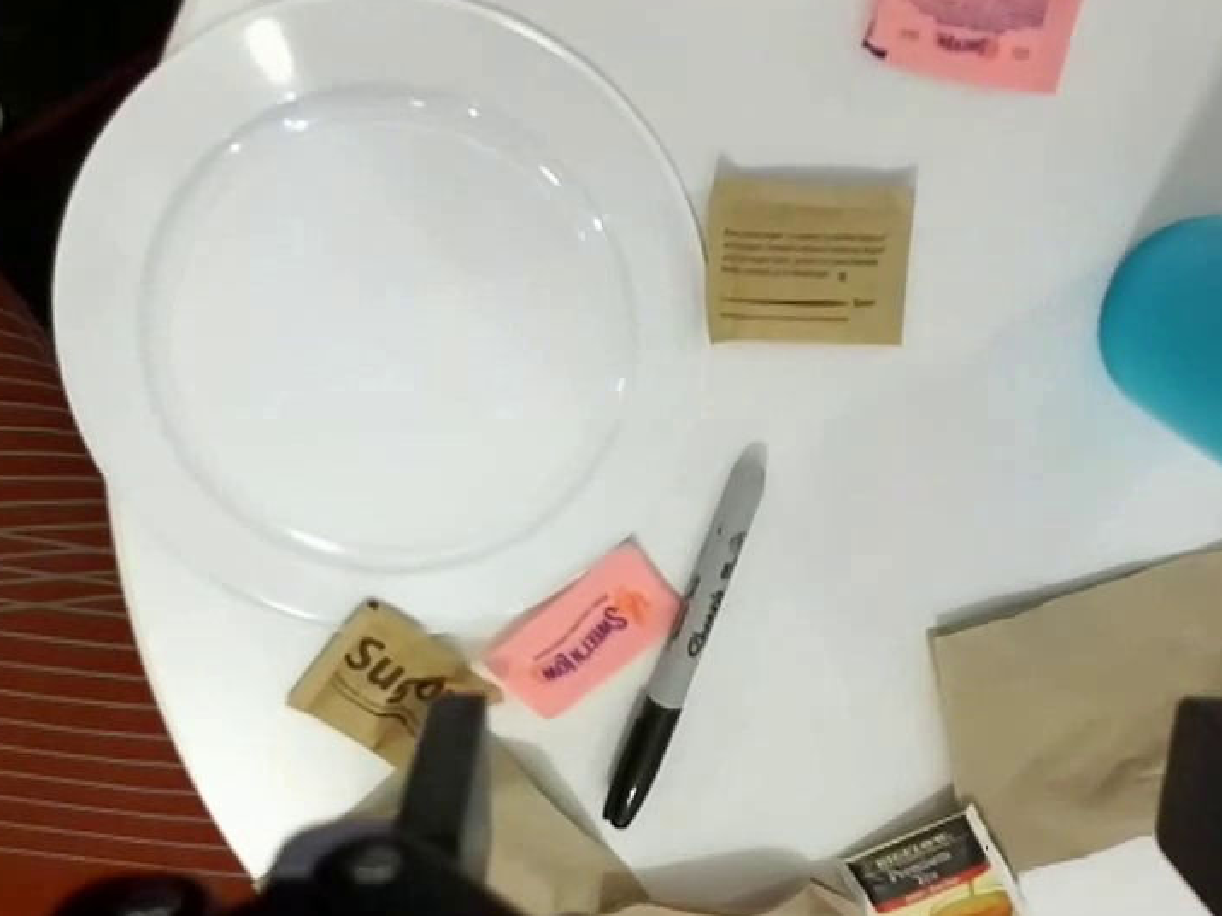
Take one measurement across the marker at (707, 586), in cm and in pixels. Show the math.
Physical size ≈ 13.9 cm
Edges: (613, 824), (763, 446)
Size in the image = √((763 − 613)² + (824 − 446)²) = 407 px
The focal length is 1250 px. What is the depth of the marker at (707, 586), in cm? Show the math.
Distance from the camera = focal length × physical size / size in the image = 1250 × 13.9 / 407 = 42.7 cm
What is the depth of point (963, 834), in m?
0.453
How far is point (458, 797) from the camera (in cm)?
13.0
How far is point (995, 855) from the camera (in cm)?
45.7
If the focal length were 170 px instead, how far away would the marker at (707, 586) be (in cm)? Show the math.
Distance from the camera = focal length × physical size / size in the image = 170 × 13.9 / 407 = 5.8 cm
